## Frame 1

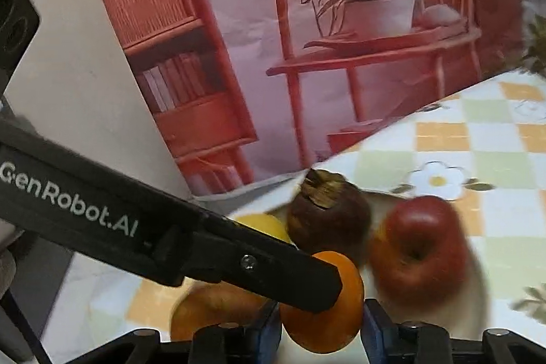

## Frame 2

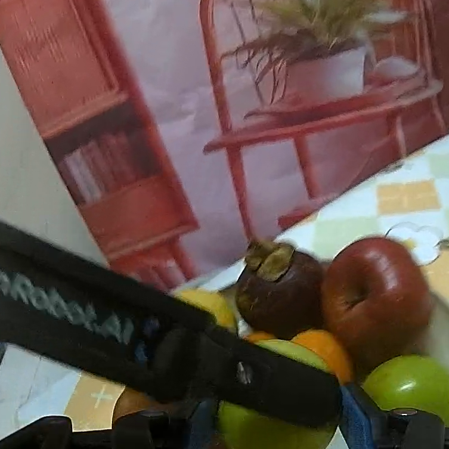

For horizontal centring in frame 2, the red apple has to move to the left.
